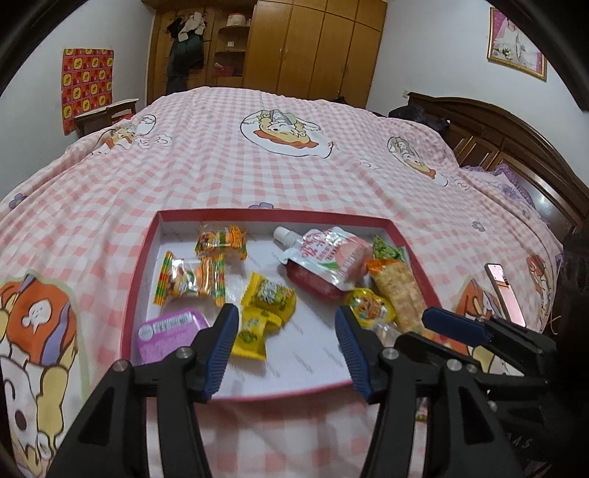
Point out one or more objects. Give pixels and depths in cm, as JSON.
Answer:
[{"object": "checked bed", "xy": [295, 166], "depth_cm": 45.2}, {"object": "red box", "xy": [142, 265], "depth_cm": 16.5}]

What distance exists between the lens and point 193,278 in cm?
16.9

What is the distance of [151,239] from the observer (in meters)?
0.189

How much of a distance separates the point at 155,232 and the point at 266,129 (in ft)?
1.725

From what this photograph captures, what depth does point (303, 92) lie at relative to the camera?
2226 millimetres

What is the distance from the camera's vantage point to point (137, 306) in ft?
0.482

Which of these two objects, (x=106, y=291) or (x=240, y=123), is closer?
(x=106, y=291)

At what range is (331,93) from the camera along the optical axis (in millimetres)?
2272

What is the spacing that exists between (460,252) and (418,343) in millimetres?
344

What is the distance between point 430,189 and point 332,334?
1.980 feet

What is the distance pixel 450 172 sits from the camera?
2.634 ft

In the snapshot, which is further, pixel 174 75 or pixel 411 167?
pixel 174 75

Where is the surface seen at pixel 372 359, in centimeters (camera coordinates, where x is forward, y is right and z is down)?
(7.3, 3.3, 4.1)

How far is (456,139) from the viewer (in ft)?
3.692

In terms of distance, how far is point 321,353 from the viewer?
16.9 cm

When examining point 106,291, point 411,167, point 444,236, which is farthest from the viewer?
point 411,167

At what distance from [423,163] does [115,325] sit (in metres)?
1.105

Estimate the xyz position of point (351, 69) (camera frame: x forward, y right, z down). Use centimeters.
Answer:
(204.8, 83.2, -227.4)
